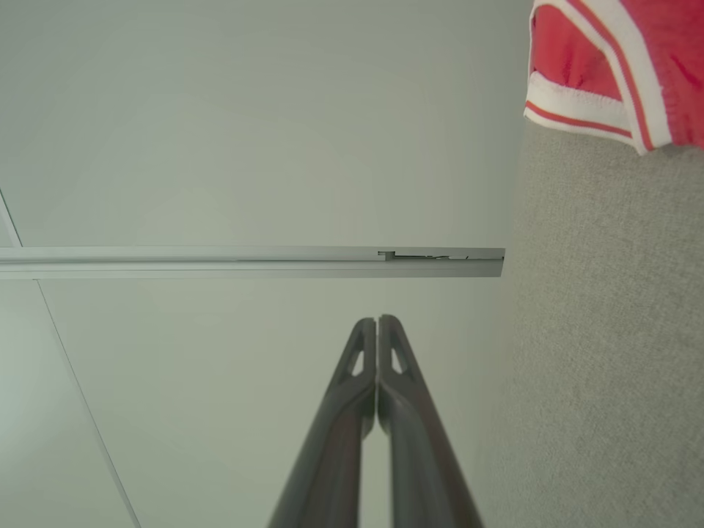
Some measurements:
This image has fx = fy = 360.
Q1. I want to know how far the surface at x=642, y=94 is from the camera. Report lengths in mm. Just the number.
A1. 147

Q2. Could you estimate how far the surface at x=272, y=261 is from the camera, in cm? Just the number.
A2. 79.4

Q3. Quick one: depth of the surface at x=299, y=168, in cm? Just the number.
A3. 71.4

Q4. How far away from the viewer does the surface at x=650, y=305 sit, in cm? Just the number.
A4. 16.8

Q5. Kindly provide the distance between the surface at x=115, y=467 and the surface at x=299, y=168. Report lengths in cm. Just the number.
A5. 104.6

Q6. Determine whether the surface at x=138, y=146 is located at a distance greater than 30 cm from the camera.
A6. Yes

